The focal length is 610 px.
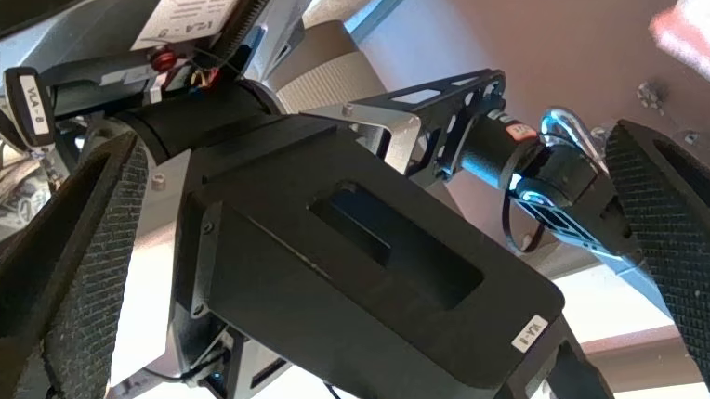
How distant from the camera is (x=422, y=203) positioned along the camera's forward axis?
50.0 centimetres

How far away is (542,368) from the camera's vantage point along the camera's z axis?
41.6cm

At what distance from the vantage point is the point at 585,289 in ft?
2.968

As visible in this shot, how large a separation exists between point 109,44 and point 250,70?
27.5 cm

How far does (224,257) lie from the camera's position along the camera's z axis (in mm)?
470

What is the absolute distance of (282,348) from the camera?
471mm

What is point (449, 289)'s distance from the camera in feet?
1.562

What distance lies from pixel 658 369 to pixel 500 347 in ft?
3.644

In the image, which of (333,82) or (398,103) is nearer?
(398,103)

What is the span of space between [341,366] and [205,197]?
0.525 feet

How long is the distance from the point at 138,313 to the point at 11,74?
18.8 centimetres

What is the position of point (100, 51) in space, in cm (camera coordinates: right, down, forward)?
(-22.0, -12.8, 50.5)

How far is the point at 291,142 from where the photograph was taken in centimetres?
52.0

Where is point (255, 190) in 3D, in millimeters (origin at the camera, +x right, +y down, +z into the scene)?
(-78, -7, 466)

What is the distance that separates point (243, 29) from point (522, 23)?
0.912m

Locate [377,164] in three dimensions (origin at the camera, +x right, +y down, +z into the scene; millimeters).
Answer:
(19, -31, 524)

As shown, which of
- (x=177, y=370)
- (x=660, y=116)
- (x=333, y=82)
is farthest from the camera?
(x=333, y=82)

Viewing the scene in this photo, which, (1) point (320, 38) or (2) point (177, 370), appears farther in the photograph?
(1) point (320, 38)

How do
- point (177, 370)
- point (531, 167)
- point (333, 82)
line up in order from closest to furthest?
point (177, 370) < point (531, 167) < point (333, 82)

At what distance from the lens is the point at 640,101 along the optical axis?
3.973ft

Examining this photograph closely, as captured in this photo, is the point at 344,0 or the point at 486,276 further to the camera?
the point at 344,0

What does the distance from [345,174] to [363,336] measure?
14.5 centimetres

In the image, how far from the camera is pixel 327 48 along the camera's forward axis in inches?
58.83
